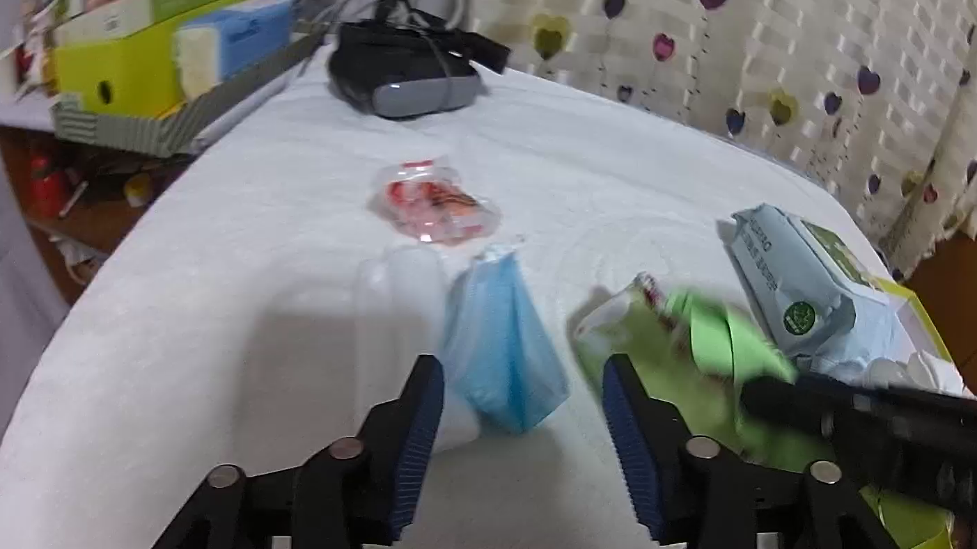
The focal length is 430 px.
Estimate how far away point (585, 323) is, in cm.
21.3
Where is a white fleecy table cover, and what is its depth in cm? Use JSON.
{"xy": [209, 345], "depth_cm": 16.1}
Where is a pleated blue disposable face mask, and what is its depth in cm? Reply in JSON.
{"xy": [500, 360], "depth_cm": 16.4}
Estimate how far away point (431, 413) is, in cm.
10.1
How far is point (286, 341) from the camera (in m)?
0.177
